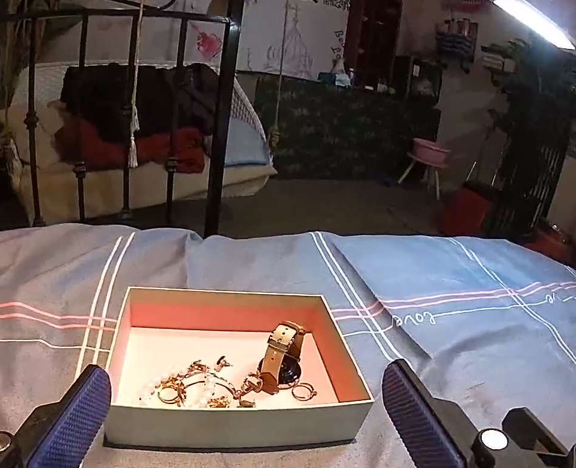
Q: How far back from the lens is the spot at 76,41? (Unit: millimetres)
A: I'd say 1846 millimetres.
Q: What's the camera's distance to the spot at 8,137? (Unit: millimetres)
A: Its depth is about 984 millimetres.
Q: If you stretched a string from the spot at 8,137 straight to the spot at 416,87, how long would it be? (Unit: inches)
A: About 122.8 inches, straight-line.
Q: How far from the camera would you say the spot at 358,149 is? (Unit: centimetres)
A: 282.6 centimetres.
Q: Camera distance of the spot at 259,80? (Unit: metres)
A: It's roughly 2.258 metres from the lens.
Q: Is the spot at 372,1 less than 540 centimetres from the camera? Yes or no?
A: Yes
